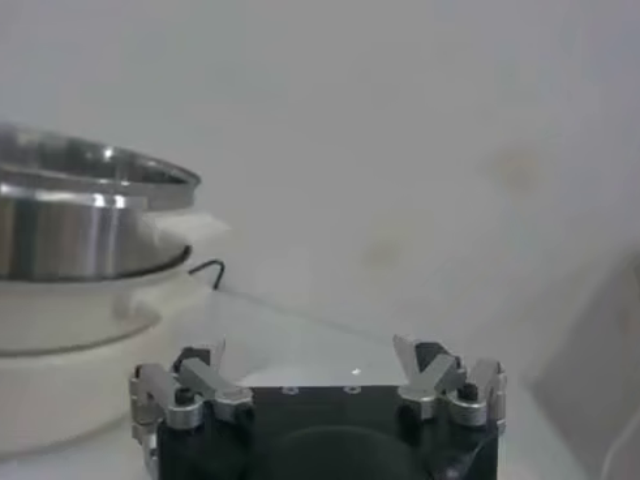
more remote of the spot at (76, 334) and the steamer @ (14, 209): the spot at (76, 334)
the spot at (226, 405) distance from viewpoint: 0.143 metres
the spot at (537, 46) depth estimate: 0.633 metres
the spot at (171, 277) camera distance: 0.363 metres
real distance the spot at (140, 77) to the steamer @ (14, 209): 0.521 metres
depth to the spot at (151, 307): 0.323 metres
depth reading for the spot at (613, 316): 0.679 metres
